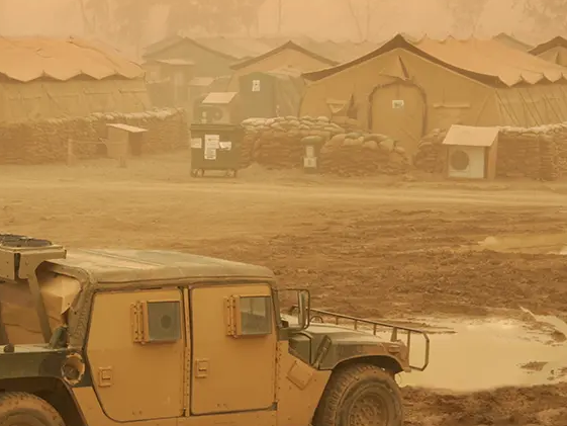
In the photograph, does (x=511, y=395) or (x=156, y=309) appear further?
(x=511, y=395)

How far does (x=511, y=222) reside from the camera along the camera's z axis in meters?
28.4

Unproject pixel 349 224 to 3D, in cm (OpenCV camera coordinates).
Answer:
(117, 20, 2808)

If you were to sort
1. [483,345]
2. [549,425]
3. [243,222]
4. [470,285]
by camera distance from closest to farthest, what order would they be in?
1. [549,425]
2. [483,345]
3. [470,285]
4. [243,222]

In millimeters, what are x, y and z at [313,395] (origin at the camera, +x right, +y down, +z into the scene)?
(226, 1358, 11763)

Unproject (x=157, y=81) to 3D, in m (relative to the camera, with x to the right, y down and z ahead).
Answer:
(-5.37, -5.59, 66.91)

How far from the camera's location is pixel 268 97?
54.6 metres

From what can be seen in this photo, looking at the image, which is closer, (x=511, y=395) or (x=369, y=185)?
(x=511, y=395)

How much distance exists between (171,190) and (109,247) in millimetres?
8707

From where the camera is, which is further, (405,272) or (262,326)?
(405,272)

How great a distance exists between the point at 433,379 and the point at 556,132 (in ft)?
77.5

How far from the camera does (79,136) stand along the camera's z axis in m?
42.6

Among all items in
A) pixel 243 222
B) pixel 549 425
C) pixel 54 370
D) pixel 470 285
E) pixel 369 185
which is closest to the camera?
pixel 54 370

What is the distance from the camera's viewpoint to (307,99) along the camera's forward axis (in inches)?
1645

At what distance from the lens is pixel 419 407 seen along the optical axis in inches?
557

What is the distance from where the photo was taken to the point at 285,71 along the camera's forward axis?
56684mm

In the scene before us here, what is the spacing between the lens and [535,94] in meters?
41.1

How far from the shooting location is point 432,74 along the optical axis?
39.7 metres

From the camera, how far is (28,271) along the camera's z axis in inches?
438

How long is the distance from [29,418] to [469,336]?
841 cm

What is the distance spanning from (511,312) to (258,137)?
20887 millimetres

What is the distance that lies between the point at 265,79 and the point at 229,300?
4380 cm

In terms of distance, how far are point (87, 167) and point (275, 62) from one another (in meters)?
19.8
